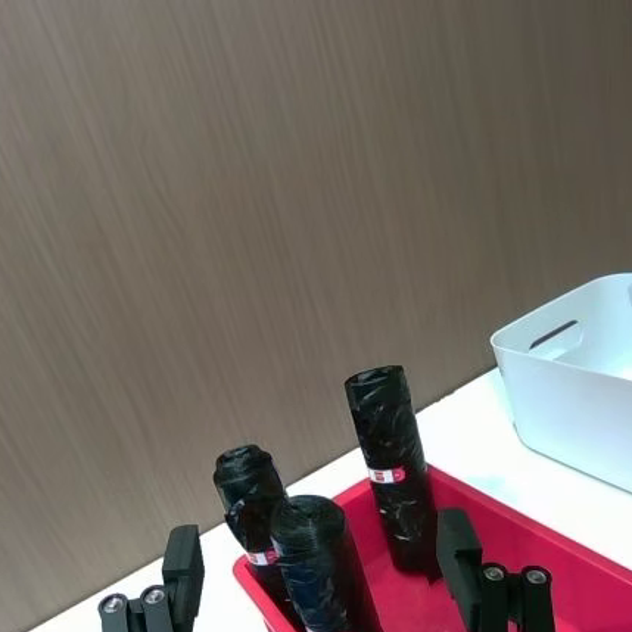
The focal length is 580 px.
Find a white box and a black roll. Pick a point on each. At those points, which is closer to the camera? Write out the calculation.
White box: pixel (590, 408), depth ~ 47.2 cm
Black roll: pixel (376, 391), depth ~ 41.9 cm
Depths: 41.9 < 47.2
Closer: black roll
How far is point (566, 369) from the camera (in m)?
0.472
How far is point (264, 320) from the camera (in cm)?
59.1
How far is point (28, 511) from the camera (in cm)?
51.8
